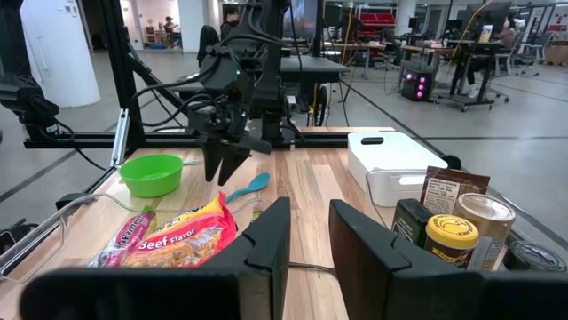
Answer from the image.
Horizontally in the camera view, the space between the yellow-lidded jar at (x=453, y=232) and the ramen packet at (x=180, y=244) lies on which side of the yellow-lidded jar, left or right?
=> left
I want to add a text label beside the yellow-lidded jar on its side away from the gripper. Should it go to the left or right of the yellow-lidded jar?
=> right
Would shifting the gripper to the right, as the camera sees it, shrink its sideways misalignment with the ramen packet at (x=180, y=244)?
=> no
